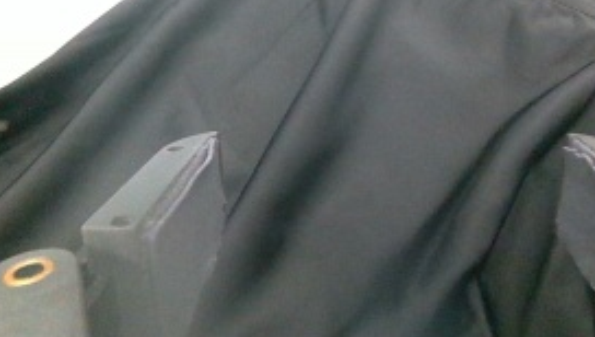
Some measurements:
Input: How far from the camera would you say the spot at pixel (567, 68) is?
Output: 177 mm.
Input: I want to know how far the spot at pixel (414, 20) is from the camera.
Output: The depth is 197 mm.
Input: Looking at this photo, what's the depth of the spot at pixel (123, 147)?
Output: Depth: 172 mm.
Input: How far do you reckon the spot at pixel (16, 233) is from the spot at pixel (313, 97)?
Output: Around 104 mm.
Input: what depth is the spot at pixel (512, 309) at
Output: It's 135 mm away.
Input: Camera distance of the spot at pixel (313, 97)?
Output: It's 170 mm away.
Input: Now find how far the spot at pixel (311, 99) is from the spot at pixel (414, 20).
Output: ~65 mm
Input: How far does the camera sit from the spot at pixel (16, 233)?
Output: 159 mm or so.
